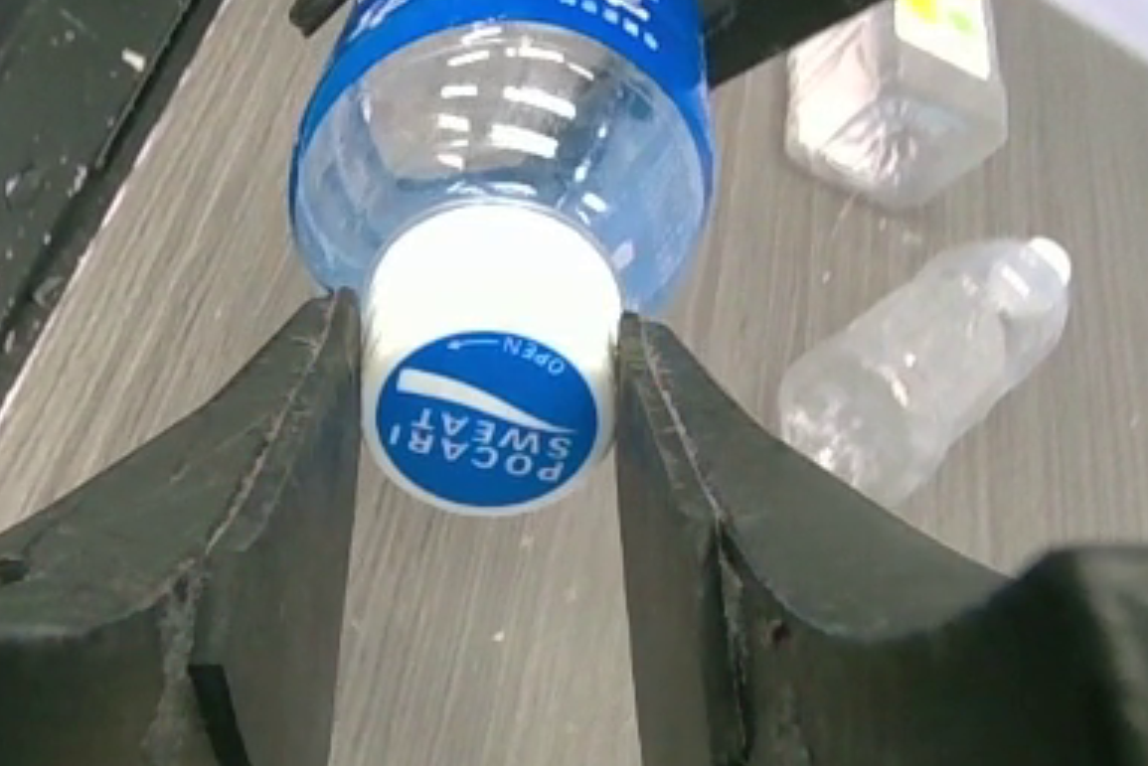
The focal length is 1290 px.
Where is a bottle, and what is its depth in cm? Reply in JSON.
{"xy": [502, 174], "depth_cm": 16.0}
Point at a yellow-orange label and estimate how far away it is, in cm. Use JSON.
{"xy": [940, 16], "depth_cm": 57.2}
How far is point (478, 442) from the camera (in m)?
0.137
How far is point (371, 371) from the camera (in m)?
0.138
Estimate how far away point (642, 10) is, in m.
0.179
